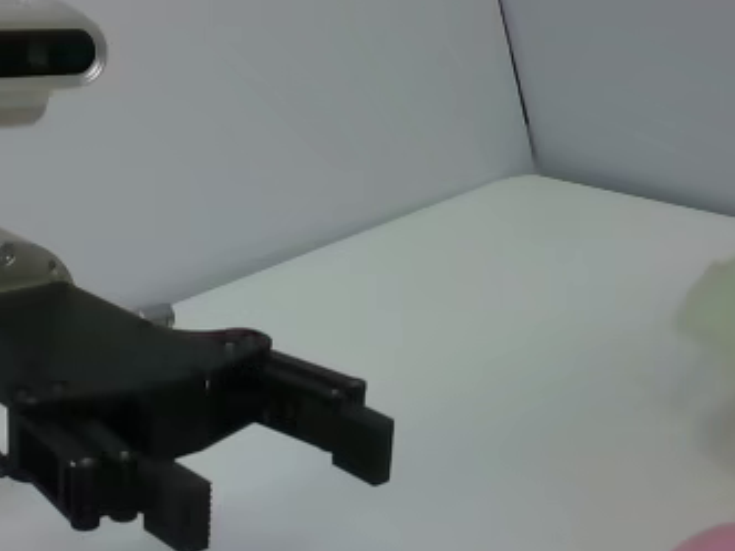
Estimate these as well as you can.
depth difference (the spot at (x=614, y=91) farther than the spot at (x=625, y=532)): 395 mm
measured depth of the spot at (x=412, y=193): 986 mm
the spot at (x=202, y=34) depth (from camera): 895 mm
the spot at (x=598, y=45) observed depth: 885 mm
the spot at (x=71, y=105) depth (from camera): 869 mm
